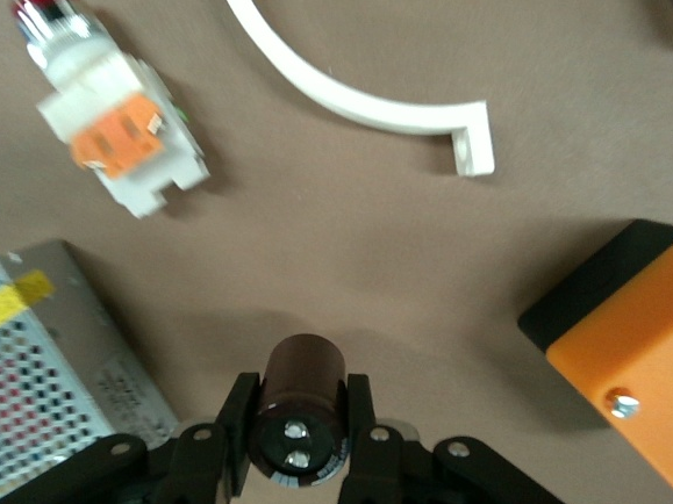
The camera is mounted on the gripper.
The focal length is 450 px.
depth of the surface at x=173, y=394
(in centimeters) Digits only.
20
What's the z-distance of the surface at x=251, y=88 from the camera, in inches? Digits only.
7
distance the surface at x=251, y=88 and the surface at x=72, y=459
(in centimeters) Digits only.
14
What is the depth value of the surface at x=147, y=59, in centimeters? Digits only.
18
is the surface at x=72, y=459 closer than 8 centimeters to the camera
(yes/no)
No
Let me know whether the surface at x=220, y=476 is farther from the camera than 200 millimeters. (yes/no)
No
